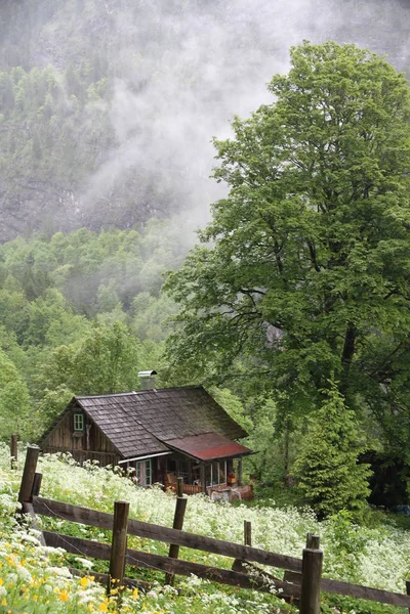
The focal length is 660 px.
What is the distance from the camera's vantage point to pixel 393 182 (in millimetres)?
25156

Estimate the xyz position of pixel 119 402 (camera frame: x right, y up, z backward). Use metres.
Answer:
(-3.80, -4.26, -29.48)

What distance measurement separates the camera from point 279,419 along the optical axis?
85.4ft

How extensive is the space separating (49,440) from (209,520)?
1705 centimetres

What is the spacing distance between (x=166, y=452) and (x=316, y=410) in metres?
7.54

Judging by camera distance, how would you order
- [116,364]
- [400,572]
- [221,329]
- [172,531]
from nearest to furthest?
[172,531], [400,572], [221,329], [116,364]

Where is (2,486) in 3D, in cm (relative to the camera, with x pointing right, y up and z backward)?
(-291, -259, -955)

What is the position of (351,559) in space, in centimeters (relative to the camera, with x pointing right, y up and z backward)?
(279, -482, -1267)

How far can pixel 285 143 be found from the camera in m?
27.6

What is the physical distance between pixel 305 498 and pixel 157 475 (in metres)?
9.06

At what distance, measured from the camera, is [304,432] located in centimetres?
2791

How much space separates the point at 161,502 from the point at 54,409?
916 inches

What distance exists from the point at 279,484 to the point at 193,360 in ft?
25.3

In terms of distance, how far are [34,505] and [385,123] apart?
22777mm

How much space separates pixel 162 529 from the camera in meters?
8.13

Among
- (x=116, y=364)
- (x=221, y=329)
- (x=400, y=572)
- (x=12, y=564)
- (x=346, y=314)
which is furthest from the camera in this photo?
(x=116, y=364)

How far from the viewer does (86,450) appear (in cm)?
2855

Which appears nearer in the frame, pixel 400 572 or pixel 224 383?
pixel 400 572

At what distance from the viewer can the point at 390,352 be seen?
90.1 ft

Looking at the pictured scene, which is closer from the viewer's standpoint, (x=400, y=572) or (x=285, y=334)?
(x=400, y=572)

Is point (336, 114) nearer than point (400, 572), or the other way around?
point (400, 572)

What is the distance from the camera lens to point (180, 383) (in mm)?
38469

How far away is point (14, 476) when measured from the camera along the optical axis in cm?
1215
